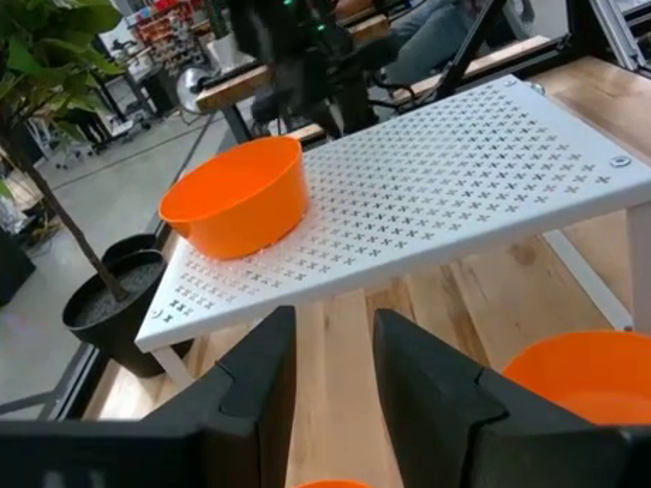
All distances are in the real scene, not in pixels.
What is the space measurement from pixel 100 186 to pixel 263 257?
14.716 feet

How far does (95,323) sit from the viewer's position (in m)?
0.417

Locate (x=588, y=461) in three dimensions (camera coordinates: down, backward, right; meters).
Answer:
(0.020, -0.042, 0.024)

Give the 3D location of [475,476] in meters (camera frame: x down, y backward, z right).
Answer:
(0.031, -0.061, 0.020)

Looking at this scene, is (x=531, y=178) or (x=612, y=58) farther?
(x=612, y=58)

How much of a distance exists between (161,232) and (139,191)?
323.0 cm

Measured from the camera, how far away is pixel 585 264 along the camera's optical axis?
1.285 feet

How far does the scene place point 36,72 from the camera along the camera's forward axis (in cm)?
31.2

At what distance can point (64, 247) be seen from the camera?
3575 millimetres

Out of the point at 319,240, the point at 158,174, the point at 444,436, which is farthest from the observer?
the point at 158,174

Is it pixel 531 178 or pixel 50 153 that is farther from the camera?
pixel 50 153

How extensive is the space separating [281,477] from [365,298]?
1.257 feet

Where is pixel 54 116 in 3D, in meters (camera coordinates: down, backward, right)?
(-0.108, -0.372, -0.229)

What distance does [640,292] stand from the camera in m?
0.282

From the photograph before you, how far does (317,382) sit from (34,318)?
298.6 cm

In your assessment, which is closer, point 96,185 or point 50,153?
point 96,185

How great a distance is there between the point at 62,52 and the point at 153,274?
22.9cm

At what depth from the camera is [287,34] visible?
17.23 inches

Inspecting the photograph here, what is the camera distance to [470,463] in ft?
0.202

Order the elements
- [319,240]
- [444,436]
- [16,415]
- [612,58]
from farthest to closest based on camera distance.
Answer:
[16,415]
[612,58]
[319,240]
[444,436]

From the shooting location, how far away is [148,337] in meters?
0.292

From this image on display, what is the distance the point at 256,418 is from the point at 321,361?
0.363 meters

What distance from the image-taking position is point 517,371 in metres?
0.288
